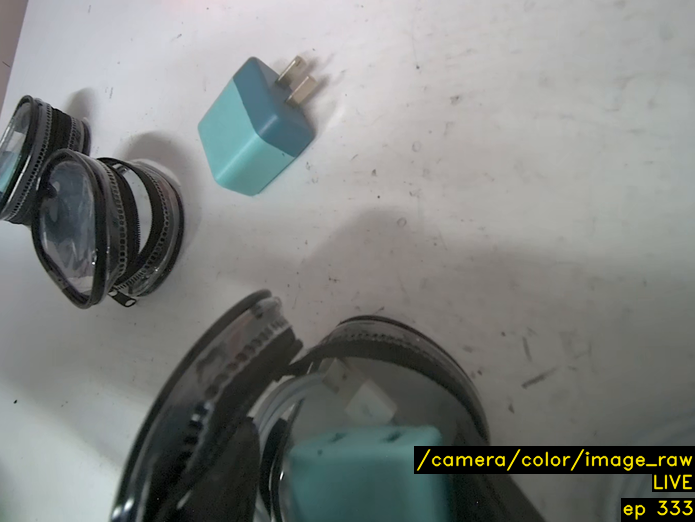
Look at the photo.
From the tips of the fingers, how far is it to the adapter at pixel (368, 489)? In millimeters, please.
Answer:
14 mm
